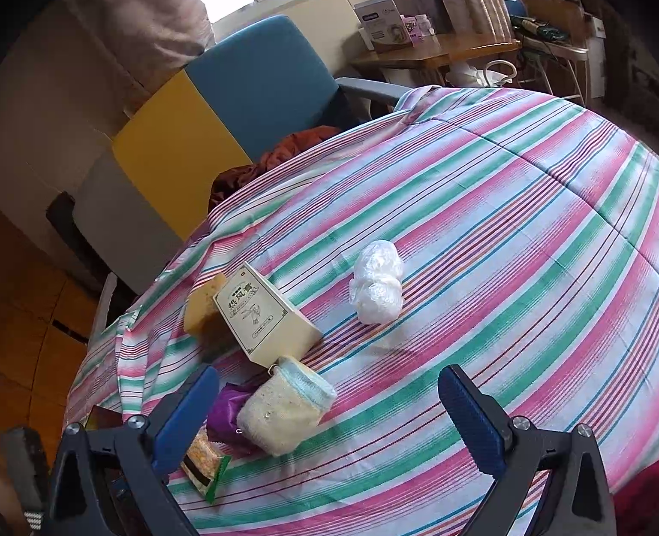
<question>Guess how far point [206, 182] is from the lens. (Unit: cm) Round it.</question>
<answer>About 77 centimeters</answer>
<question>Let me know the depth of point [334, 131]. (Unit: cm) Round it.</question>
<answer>About 65 centimeters</answer>
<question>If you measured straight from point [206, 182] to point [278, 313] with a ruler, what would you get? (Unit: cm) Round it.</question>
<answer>About 76 centimeters</answer>
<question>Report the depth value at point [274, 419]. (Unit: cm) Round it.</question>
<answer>About 15 centimeters</answer>
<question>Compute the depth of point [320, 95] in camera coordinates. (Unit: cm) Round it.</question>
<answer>About 71 centimeters</answer>
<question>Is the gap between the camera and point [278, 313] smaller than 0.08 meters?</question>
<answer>No</answer>
